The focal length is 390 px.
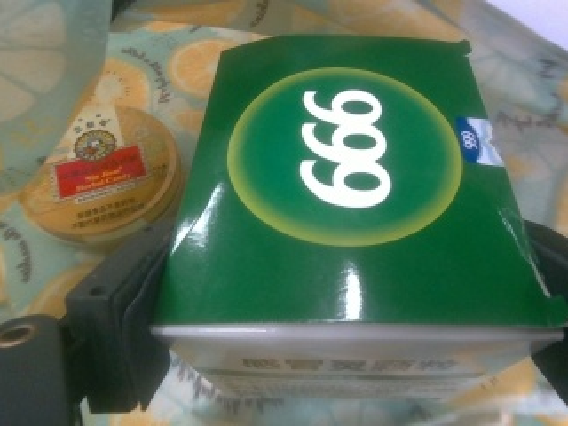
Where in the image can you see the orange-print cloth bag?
(4, 98)

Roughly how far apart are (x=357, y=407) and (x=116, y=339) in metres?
0.125

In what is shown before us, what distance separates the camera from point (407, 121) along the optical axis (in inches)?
3.25

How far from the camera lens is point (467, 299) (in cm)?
6.2

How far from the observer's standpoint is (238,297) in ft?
0.213

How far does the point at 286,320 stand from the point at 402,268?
22mm

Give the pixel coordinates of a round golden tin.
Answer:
[105, 178]

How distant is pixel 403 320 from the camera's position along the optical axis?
6.1 centimetres

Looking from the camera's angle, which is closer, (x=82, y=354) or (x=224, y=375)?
(x=82, y=354)

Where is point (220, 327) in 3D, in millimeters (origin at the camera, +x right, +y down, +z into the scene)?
(-10, 19, 63)

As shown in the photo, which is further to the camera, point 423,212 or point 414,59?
point 414,59

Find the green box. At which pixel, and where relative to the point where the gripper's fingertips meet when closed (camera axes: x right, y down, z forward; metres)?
(352,178), offset (-0.001, -0.014, -0.037)

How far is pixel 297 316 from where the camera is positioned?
0.204 feet

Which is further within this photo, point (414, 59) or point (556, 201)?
point (556, 201)

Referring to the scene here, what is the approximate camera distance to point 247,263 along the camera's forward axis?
68 mm

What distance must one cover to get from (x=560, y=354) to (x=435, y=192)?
1.46 inches

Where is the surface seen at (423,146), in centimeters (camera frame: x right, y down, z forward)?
(2.9, -1.4, 7.9)

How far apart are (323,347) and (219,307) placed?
0.019 metres

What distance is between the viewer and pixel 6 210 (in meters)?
0.182

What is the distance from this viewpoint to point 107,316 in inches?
2.43
